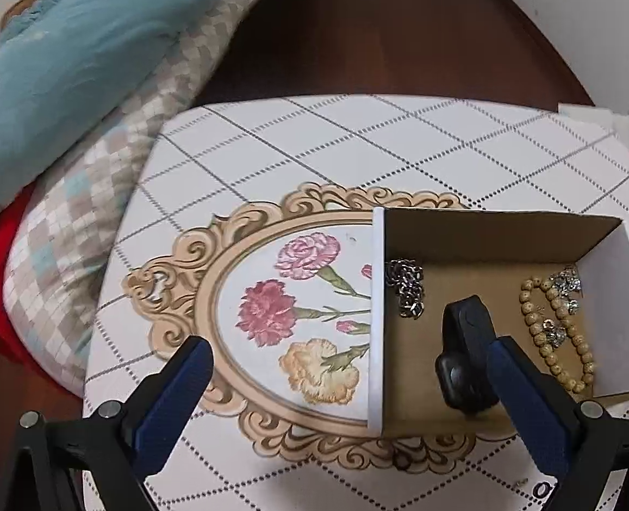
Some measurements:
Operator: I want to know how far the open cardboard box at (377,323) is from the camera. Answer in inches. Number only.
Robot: 6.0
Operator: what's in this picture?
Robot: An open cardboard box holding a beaded bracelet, a silver chain and a black wearable-looking item sits on a table with a floral, diamond-patterned cover, with two gripper fingers in front.
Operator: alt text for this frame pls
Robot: Gripper over a flower-patterned table with an open box of small accessories.
